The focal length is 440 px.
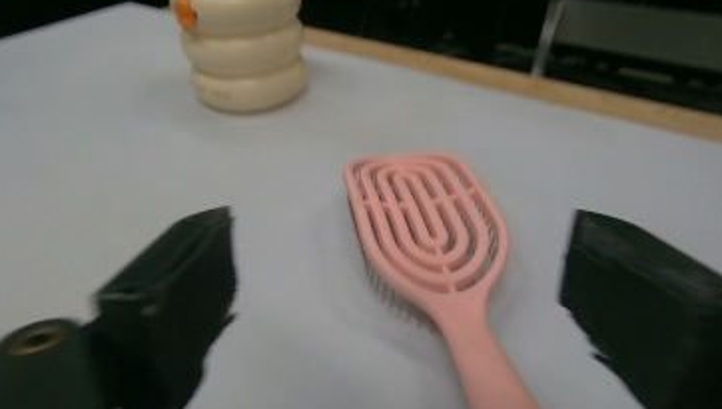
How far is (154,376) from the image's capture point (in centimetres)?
6.3

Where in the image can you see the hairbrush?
[427,228]

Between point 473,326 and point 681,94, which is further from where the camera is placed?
point 681,94

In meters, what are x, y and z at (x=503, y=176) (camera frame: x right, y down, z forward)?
(0.098, -0.019, 0.301)

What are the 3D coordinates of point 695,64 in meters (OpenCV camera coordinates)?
(1.039, -0.434, 1.362)

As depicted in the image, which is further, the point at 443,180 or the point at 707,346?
the point at 443,180

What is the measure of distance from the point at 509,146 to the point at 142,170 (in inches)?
10.66

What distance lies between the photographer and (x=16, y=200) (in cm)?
28.1

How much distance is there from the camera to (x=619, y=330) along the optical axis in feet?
0.256

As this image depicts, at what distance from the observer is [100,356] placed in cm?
6.3

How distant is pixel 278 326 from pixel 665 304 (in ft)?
0.562

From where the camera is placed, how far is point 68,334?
0.197ft

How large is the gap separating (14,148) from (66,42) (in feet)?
0.788

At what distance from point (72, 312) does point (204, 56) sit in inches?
8.40

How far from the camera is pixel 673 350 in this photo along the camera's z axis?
66 millimetres

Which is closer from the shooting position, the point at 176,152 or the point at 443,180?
the point at 443,180

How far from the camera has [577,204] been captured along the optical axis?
0.912 feet

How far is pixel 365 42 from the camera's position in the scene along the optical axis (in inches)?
21.75
